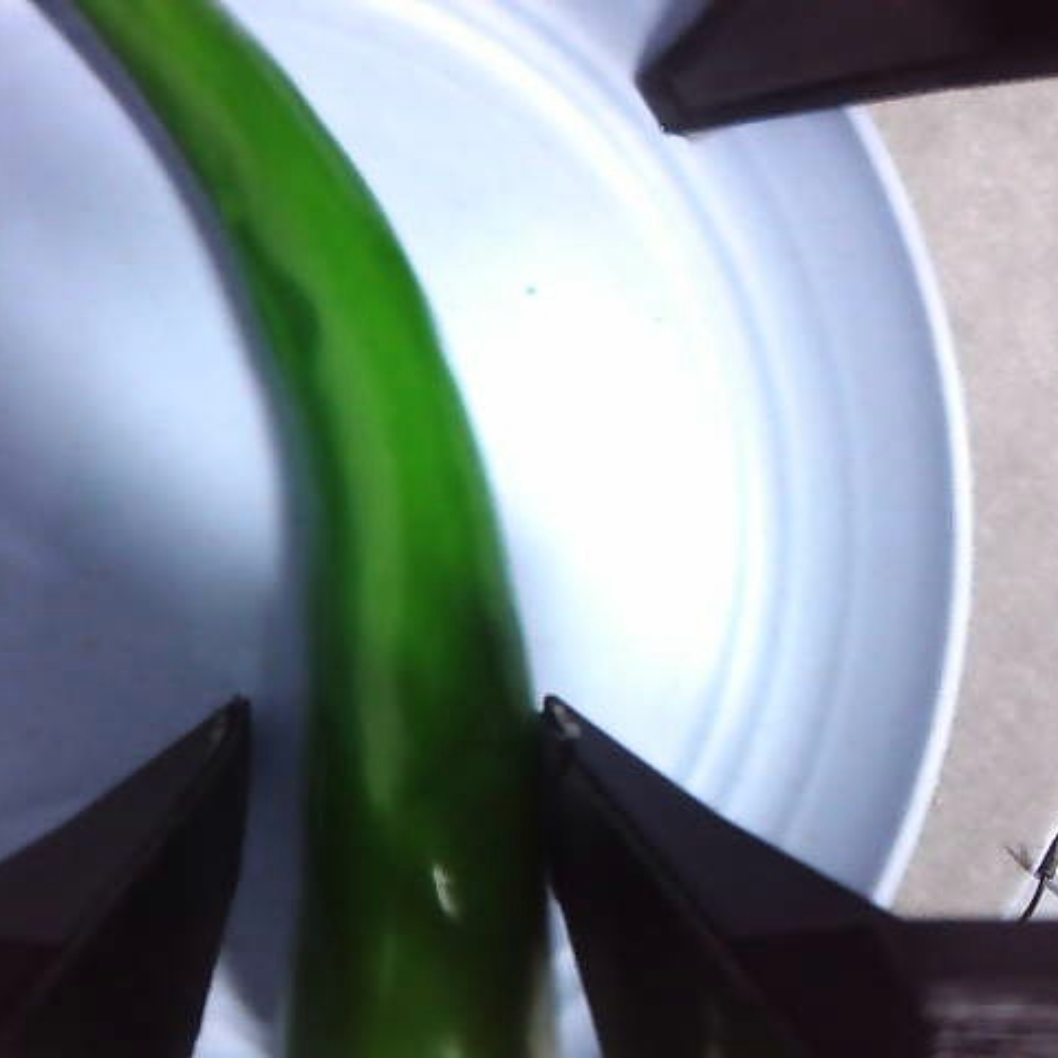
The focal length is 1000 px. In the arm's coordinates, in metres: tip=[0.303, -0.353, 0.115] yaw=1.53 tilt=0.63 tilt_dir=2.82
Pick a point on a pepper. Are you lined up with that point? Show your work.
Pepper: pixel (391, 552)
Spot straight below the gripper: (395, 732)
Error right in the picture ≈ 0.000 m
Error up in the picture ≈ 0.024 m
Picture right, in the arm's axes = (cos(yaw), sin(yaw)) = (cos(1.53), sin(1.53)) = (0.041, 0.999)
Picture up, in the arm's axes = (-sin(yaw), cos(yaw)) = (-0.999, 0.041)
Move = error right × picture right + error up × picture up = 0.000 × (0.041, 0.999) + 0.024 × (-0.999, 0.041) = (-0.024, 0.001) m
New position = tip + move = (0.303, -0.353) + (-0.024, 0.001) = (0.279, -0.352) m
Length of the move = √((-0.024)² + 0.001²) = 0.024 m
Lined up (within 0.02 m)? 0.024 ≥ 0.02, so no
